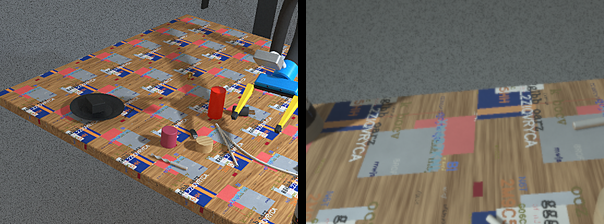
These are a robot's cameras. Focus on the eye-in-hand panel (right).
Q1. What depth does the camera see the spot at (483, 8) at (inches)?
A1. roughly 94.3 inches

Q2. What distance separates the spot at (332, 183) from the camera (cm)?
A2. roughly 29.0 centimetres

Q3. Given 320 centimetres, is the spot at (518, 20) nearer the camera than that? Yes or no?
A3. yes

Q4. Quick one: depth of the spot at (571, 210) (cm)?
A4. roughly 21.6 centimetres

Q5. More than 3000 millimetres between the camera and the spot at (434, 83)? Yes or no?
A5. no

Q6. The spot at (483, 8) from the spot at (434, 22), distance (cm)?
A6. roughly 38.7 centimetres

